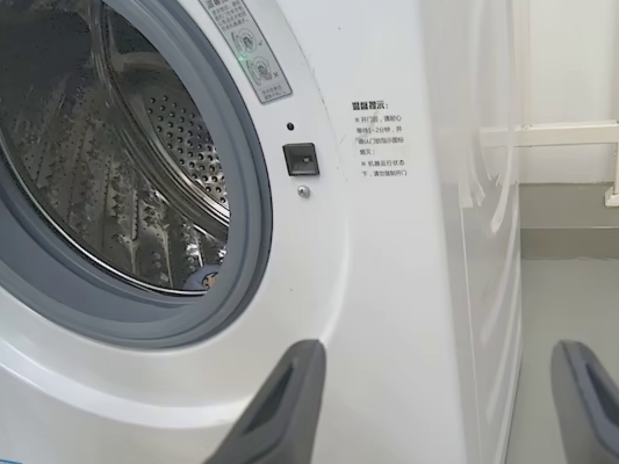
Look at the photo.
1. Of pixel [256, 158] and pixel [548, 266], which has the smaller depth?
Between pixel [256, 158] and pixel [548, 266], the lens is nearest to pixel [256, 158].
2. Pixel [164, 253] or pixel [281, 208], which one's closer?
Of pixel [281, 208] and pixel [164, 253], the camera is closer to pixel [281, 208].
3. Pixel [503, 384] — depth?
Relative to the camera, pixel [503, 384] sits at a depth of 60.6 centimetres.
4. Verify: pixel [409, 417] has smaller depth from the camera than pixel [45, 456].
Yep
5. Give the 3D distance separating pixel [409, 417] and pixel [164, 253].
The Euclidean distance from pixel [409, 417] to pixel [164, 253] measures 38.8 centimetres.
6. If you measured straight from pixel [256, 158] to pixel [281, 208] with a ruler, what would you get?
Straight-line distance, pixel [256, 158] to pixel [281, 208]: 3.7 centimetres.
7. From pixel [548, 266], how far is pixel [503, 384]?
The distance of pixel [548, 266] from pixel [503, 384] is about 56.3 centimetres.
